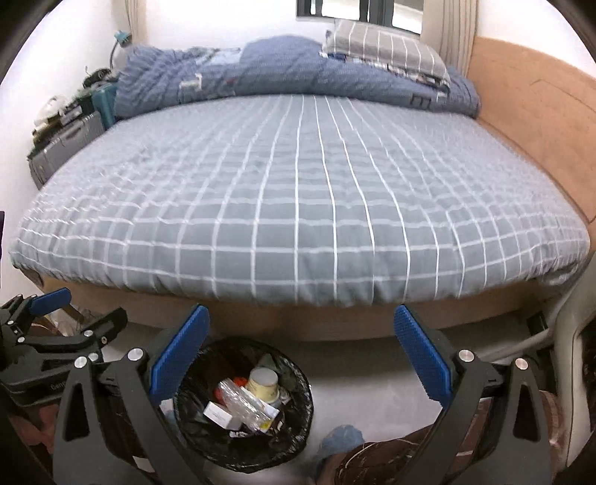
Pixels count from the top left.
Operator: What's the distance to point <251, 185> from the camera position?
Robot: About 32.9 cm.
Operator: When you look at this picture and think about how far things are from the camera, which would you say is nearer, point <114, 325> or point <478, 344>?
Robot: Point <114, 325>.
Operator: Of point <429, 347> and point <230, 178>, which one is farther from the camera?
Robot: Point <230, 178> sits farther back.
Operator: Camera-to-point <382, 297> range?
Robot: That's 26.9 cm.
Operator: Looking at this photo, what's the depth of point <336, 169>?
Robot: It's about 37.8 cm away.
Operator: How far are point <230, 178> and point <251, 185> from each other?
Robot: Just about 4.9 cm.
